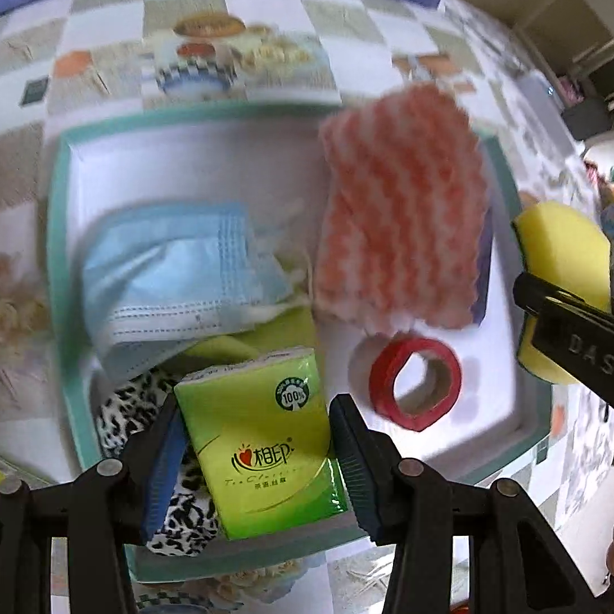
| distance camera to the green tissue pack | 10.3 cm. |
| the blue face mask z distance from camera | 13.0 cm. |
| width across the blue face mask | 8.5 cm. |
